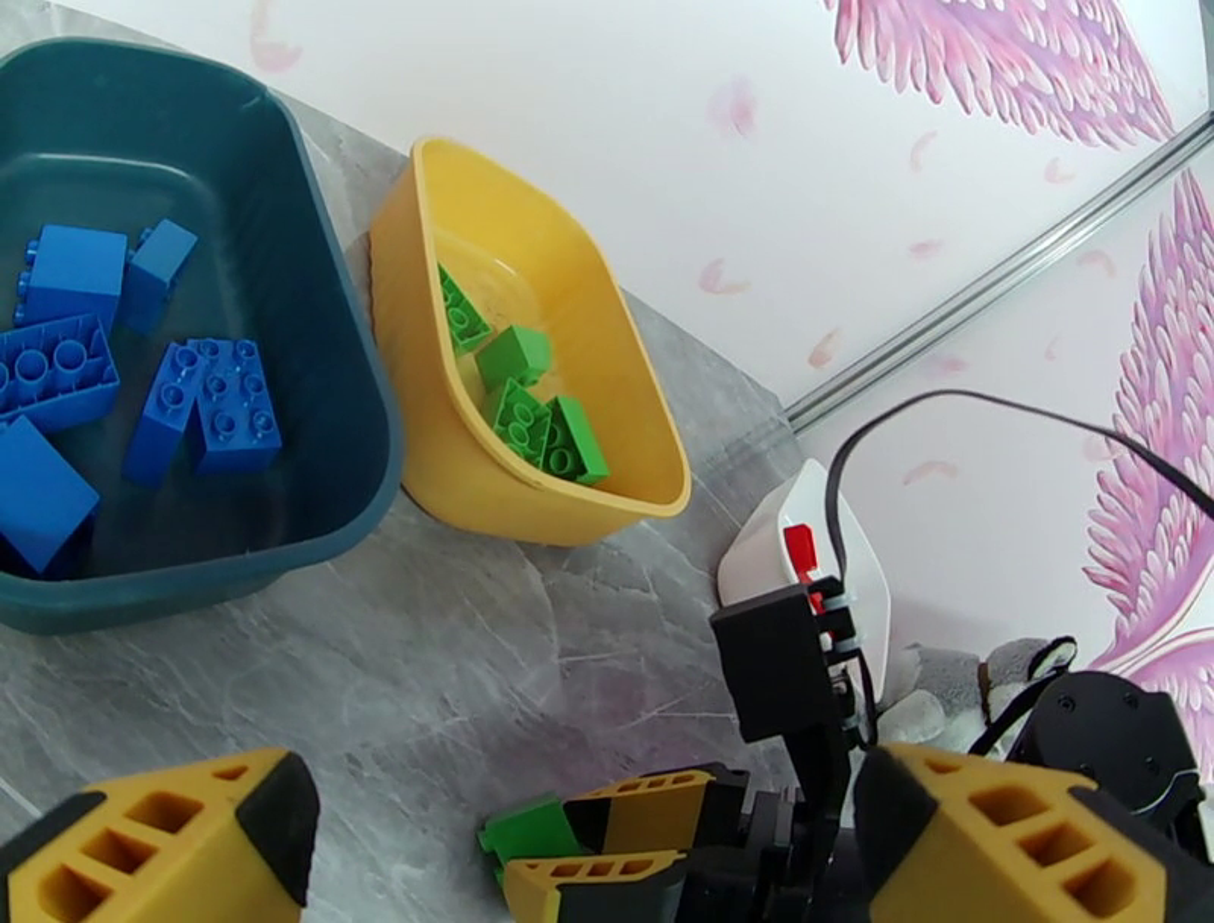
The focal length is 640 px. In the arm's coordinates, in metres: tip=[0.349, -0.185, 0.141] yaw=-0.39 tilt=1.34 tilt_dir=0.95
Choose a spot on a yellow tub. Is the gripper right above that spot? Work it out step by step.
Yellow tub: at (521, 257)
Spot straight below the gripper: (290, 840)
Gap right in the image ≈ 0.038 m
Gap up in the image ≈ 0.381 m
Image right, in the arm's axes = (cos(yaw), sin(yaw)) = (cos(-0.39), sin(-0.39)) = (0.925, -0.380)
Image up, in the arm's axes = (-sin(yaw), cos(yaw)) = (0.380, 0.925)
Move = gap right · image right + gap up · image up = 0.038 · (0.925, -0.380) + 0.381 · (0.380, 0.925) = (0.180, 0.338) m
Goal = tip + move = (0.349, -0.185) + (0.180, 0.338) = (0.529, 0.153) m
Length of the move = √(0.180² + 0.338²) = 0.383 m
Lined up (within 0.02 m)? 0.383 ≥ 0.02, so no
